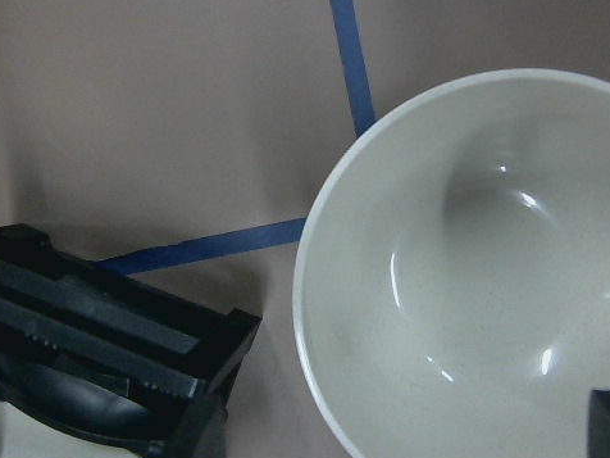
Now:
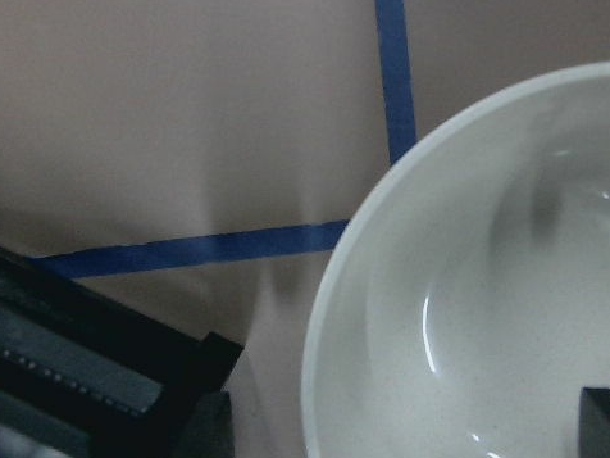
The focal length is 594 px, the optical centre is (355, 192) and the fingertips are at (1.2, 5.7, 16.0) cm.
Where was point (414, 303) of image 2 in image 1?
[385, 267]
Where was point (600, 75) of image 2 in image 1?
[497, 79]
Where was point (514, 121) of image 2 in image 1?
[441, 120]
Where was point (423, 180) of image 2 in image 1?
[376, 169]
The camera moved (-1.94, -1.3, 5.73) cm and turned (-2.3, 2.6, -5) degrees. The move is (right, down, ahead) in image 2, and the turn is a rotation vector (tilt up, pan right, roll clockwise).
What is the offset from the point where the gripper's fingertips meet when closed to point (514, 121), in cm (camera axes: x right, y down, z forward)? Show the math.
In image 1: (441, 120)
Lens distortion: small
Without the rotation = (441, 120) rotated by (2.3, -2.6, 5) degrees = (421, 103)
Shift in x = 421 − 514 = -93 px
Pixels from centre = 421 − 355 = 66 px
Depth = (focal length × move right − pixels from centre × move ahead) / shift = (594 × (-1.94) − 66 × 5.73) / (-93) = (-1152.36 − 378.18) / (-93) = -1530.54 / (-93) = 16.5 cm
Right of the camera = (x − centre x) × depth / focal length = (514 − 355) × 16.5 / 594 = 4.4 cm
Down from the camera = (y − centre y) × depth / focal length = (121 − 192) × 16.5 / 594 = -2.0 cm
Offset = (right, down, depth) − fingertips = (4.4, -2.0, 16.5) − (1.2, 5.7, 16.0) = (3.2, -7.7, 0.5) cm
Is that point where the fingertips would close? no
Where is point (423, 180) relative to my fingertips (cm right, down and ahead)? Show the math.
In image 1: (376, 169)
Lens distortion: small
Without the rotation = (376, 169) rotated by (2.3, -2.6, 5) degrees = (352, 146)
Shift in x = 352 − 423 = -71 px
Pixels from centre = 352 − 355 = -3 px
Depth = (focal length × move right − pixels from centre × move ahead) / shift = (594 × (-1.94) − (-3) × 5.73) / (-71) = (-1152.36 − (-17.19)) / (-71) = -1135.17 / (-71) = 16.0 cm
Right of the camera = (x − centre x) × depth / focal length = (423 − 355) × 16.0 / 594 = 1.8 cm
Down from the camera = (y − centre y) × depth / focal length = (180 − 192) × 16.0 / 594 = -0.3 cm
Offset = (right, down, depth) − fingertips = (1.8, -0.3, 16.0) − (1.2, 5.7, 16.0) = (0.6, -6.0, 0.0) cm
Is that point where the fingertips would close? no
